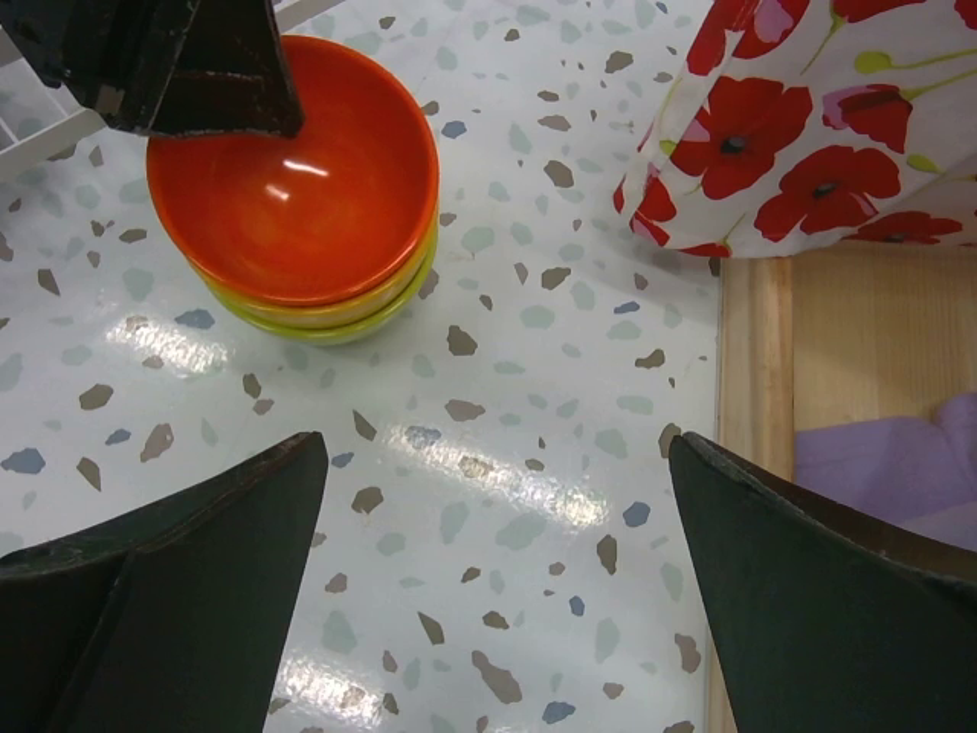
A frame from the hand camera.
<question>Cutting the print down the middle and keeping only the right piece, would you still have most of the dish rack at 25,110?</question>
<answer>no</answer>
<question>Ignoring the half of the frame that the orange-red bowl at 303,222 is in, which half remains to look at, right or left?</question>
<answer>right</answer>
